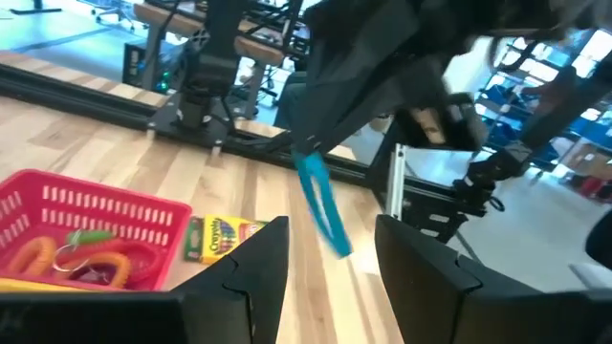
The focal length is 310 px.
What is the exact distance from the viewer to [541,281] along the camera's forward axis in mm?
2225

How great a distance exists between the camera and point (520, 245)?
8.643ft

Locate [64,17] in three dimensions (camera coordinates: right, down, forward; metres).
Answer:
(-2.828, -1.828, 3.555)

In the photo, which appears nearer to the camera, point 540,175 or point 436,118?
point 436,118

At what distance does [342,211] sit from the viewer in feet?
1.710

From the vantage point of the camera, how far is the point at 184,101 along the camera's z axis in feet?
1.664

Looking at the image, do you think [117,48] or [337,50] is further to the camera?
[117,48]

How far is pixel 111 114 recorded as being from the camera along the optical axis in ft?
1.666

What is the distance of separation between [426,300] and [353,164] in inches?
23.02

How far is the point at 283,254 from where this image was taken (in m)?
0.087

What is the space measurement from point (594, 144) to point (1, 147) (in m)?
5.871

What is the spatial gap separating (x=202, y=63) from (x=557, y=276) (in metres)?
2.987

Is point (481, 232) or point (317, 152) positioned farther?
point (481, 232)

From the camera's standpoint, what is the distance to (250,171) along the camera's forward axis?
0.530 meters

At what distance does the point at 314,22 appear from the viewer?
0.163m

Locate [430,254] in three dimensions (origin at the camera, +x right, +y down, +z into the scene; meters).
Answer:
(0.029, 0.019, 0.074)

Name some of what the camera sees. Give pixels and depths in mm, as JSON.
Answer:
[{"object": "red basket", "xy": [87, 212], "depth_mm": 301}]

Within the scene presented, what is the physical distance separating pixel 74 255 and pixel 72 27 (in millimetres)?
4257
